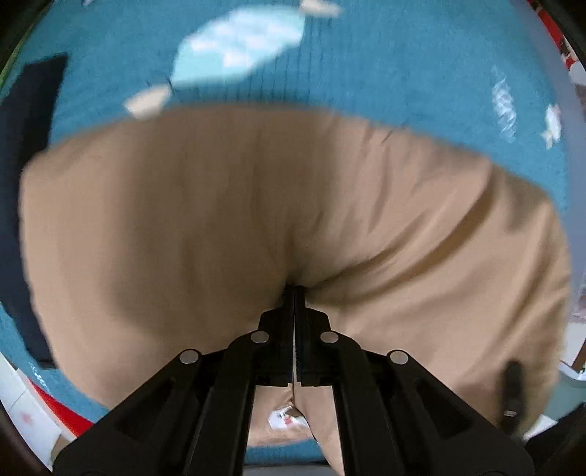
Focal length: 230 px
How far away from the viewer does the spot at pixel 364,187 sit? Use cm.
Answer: ~11.7 centimeters
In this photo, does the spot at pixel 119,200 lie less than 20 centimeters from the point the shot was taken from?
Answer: yes
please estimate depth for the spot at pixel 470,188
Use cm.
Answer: ~12.1 centimeters
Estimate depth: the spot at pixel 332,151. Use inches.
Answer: ~4.6 inches
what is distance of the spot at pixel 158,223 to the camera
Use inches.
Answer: ~4.7 inches
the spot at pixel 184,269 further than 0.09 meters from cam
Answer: yes
